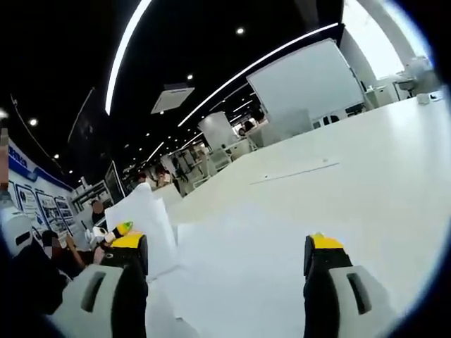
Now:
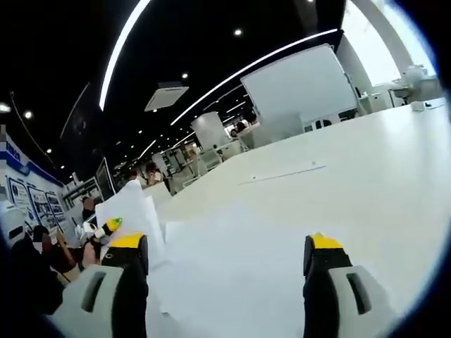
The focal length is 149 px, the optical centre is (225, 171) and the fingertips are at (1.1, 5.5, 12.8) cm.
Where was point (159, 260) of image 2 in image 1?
[172, 264]
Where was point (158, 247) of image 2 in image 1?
[171, 250]
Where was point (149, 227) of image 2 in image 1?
[161, 229]
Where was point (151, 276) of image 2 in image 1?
[162, 279]
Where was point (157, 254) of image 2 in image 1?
[169, 257]
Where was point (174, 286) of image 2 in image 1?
[186, 289]
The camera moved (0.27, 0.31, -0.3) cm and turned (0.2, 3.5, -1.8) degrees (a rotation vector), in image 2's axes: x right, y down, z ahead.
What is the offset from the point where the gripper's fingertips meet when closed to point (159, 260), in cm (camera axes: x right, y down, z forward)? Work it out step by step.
Same point in image 1: (172, 264)
Lens distortion: too large to triangulate
Depth ≈ 22.4 cm
Right of the camera ≈ -12.6 cm
Down from the camera ≈ 17.1 cm
From the fingertips = (right, down, depth) - fingertips = (-12.6, 17.1, 22.4) - (1.1, 5.5, 12.8) = (-13.7, 11.6, 9.6) cm
Would closing now pinch that exact spot? no
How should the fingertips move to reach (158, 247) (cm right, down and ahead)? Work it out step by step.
Same point in image 1: (171, 250)
Lens distortion: too large to triangulate
Depth ≈ 25.2 cm
Right of the camera ≈ -13.6 cm
Down from the camera ≈ 15.6 cm
From the fingertips = (right, down, depth) - fingertips = (-13.6, 15.6, 25.2) - (1.1, 5.5, 12.8) = (-14.7, 10.1, 12.4) cm
Would closing now pinch that exact spot? no
